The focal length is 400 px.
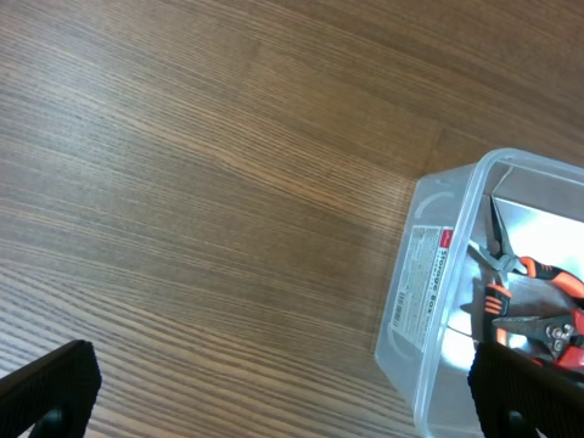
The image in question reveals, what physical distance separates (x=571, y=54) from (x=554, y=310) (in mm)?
230

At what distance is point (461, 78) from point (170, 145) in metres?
0.245

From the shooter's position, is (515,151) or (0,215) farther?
(0,215)

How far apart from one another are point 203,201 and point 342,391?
0.192 meters

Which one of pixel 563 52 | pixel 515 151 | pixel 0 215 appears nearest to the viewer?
pixel 515 151

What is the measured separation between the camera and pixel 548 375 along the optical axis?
0.241 ft

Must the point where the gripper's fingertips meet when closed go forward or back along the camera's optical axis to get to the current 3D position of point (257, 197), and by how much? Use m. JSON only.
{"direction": "forward", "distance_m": 0.212}

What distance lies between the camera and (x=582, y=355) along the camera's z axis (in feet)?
1.123

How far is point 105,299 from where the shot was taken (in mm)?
291

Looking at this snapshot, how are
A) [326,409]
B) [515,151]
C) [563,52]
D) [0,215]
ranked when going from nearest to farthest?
1. [515,151]
2. [0,215]
3. [326,409]
4. [563,52]

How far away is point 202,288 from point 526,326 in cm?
26.8

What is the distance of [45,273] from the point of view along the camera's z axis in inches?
11.13

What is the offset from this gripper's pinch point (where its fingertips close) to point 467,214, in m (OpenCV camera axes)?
(0.105, -0.037, 0.136)

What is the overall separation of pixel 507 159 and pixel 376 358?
18.8cm

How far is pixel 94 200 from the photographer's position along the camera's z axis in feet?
0.939

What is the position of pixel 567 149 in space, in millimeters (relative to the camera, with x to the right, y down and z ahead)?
(247, -63, 354)

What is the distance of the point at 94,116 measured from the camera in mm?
284

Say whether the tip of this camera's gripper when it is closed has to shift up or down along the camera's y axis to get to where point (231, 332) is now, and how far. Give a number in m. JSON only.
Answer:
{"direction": "down", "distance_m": 0.055}

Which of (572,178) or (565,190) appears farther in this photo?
(565,190)

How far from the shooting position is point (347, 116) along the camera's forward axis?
31.7 centimetres

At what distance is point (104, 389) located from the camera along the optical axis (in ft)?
0.963

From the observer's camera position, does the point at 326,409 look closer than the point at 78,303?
No

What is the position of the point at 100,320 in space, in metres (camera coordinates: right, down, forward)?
(-0.143, 0.076, 0.291)

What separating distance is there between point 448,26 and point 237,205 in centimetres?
23.0

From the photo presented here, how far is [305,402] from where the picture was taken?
1.054ft

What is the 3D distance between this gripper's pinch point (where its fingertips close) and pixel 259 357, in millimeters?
232

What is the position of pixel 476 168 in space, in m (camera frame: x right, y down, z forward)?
(0.108, -0.029, 0.231)
